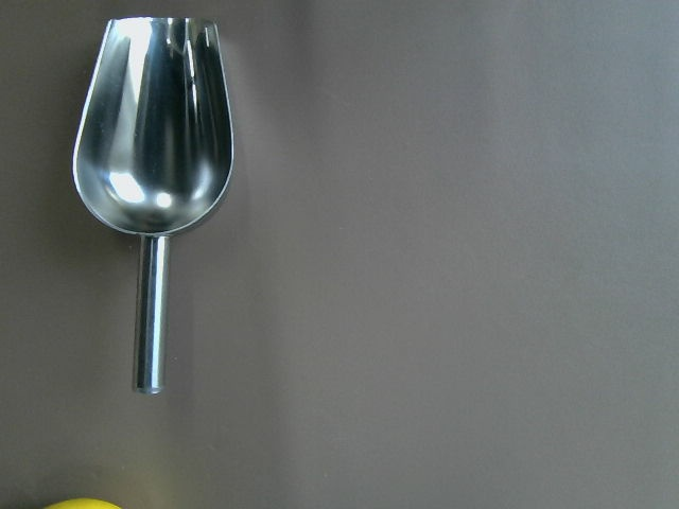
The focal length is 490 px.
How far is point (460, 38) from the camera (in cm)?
32.3
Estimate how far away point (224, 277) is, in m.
0.341
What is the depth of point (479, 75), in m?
0.325
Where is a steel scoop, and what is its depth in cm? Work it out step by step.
Position in the image: (154, 143)
Endpoints: (86, 205), (214, 205)
Apparent span = 214 - 86 = 128 px
Real span ≈ 7.4 cm
Distance from the camera = focal length * real span / apparent span = 490 * 7.4 / 128 = 28.3 cm
